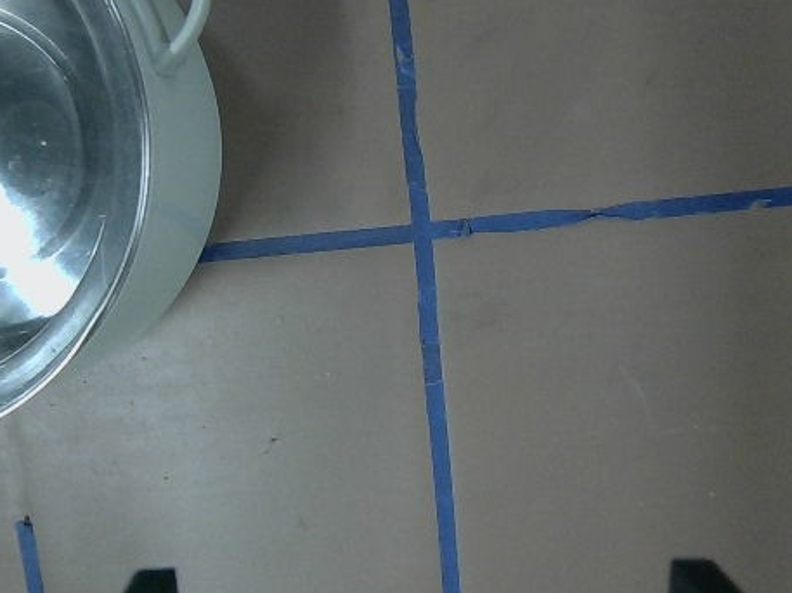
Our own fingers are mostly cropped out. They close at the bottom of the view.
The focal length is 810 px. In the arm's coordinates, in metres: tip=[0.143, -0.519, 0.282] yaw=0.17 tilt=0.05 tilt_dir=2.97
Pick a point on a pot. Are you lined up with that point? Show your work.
Pot: pixel (11, 125)
Spot straight below the gripper: (408, 345)
Gap right in the picture ≈ -0.189 m
Gap up in the picture ≈ 0.120 m
Picture right, in the arm's axes = (cos(yaw), sin(yaw)) = (cos(0.17), sin(0.17)) = (0.986, 0.169)
Picture up, in the arm's axes = (-sin(yaw), cos(yaw)) = (-0.169, 0.986)
Move = gap right × picture right + gap up × picture up = -0.189 × (0.986, 0.169) + 0.120 × (-0.169, 0.986) = (-0.207, 0.086) m
Target = tip + move = (0.143, -0.519) + (-0.207, 0.086) = (-0.064, -0.433) m
Length of the move = √((-0.207)² + 0.086²) = 0.224 m
Lined up (within 0.02 m)? 0.224 ≥ 0.02, so no
